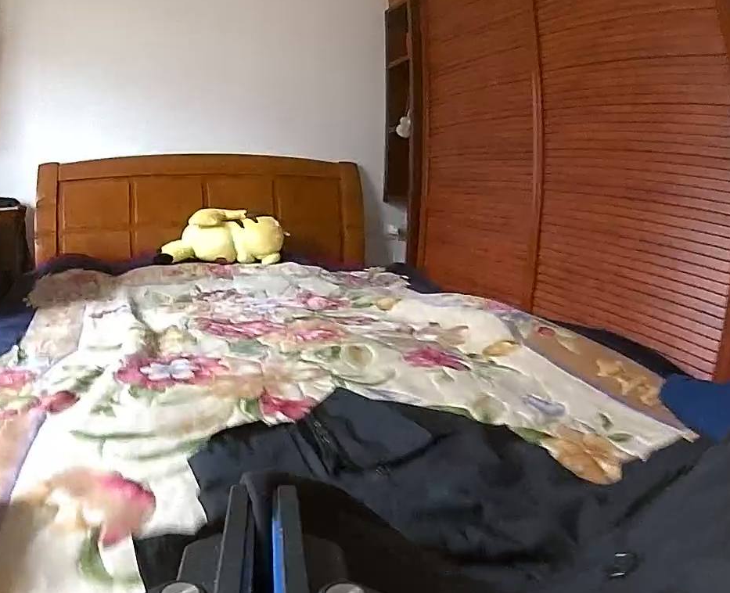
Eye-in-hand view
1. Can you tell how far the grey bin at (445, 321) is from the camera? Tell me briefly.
No grey bin in view, so I can't say.
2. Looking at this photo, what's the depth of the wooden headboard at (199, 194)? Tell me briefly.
About 6.0 feet.
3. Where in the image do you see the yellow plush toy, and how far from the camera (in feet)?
(230, 237), 5.4 feet
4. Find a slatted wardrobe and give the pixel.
(590, 131)
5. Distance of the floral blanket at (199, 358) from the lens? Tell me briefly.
2.8 feet from the camera.
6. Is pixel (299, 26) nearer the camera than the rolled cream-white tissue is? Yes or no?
I can't find the rolled cream-white tissue in this picture.
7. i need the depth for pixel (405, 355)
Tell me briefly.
Estimated at 3.2 feet.
